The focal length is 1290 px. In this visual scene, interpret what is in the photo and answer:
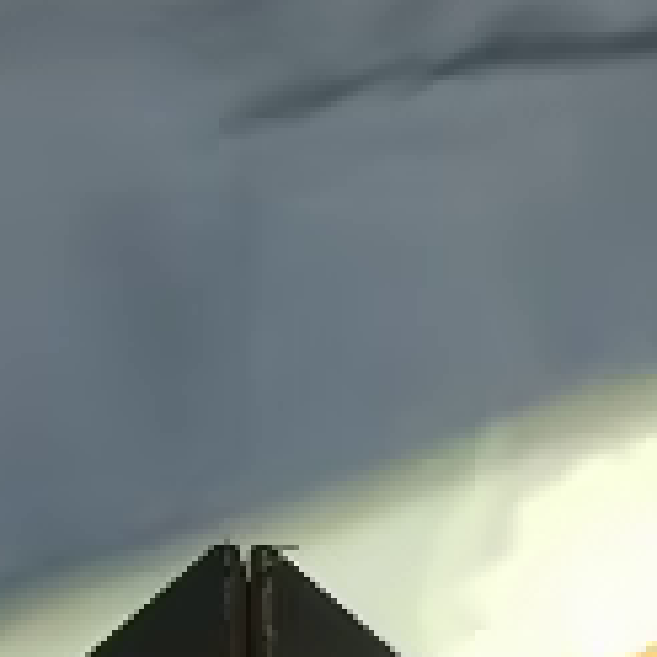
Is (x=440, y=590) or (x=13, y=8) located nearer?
(x=13, y=8)

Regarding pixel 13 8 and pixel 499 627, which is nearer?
pixel 13 8

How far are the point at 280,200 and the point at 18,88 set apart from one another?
6.6 centimetres

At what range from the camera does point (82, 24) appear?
0.274m

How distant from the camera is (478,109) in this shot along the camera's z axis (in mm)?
330

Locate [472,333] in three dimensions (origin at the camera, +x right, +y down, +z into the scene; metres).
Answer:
(0.037, 0.001, 0.332)

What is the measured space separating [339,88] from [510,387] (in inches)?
3.58

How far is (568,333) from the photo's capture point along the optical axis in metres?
0.350

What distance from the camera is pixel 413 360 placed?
1.058ft

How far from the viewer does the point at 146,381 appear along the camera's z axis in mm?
284

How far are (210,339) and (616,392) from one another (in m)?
0.127

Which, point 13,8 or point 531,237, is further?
point 531,237

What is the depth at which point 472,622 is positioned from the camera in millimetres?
336

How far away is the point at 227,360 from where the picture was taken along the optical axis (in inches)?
11.61

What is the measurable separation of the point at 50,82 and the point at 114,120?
1.6 centimetres

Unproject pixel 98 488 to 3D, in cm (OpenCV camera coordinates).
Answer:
(-5.0, 3.5, 27.9)

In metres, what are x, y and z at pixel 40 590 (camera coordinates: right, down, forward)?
(-0.062, 0.057, 0.273)

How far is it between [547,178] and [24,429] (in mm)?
155

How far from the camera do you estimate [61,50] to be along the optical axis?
0.271 m

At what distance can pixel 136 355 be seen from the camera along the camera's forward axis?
0.283m
